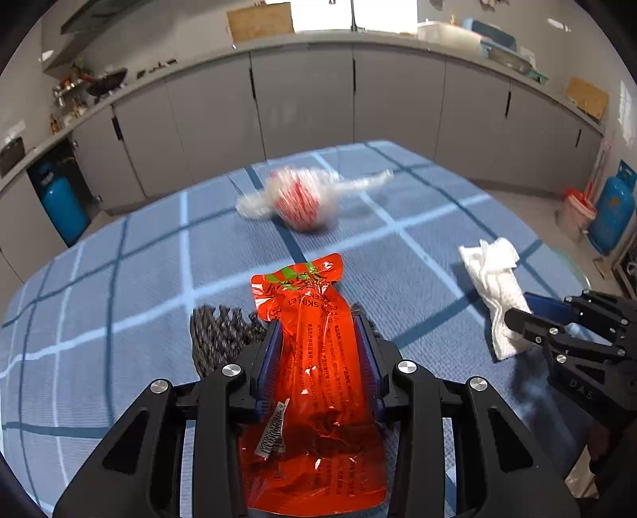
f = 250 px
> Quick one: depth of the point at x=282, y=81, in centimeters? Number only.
82.0
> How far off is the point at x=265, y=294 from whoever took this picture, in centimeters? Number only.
15.5
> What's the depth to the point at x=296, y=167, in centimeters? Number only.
33.7
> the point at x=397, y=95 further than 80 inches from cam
No
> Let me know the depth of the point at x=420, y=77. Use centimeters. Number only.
77.0
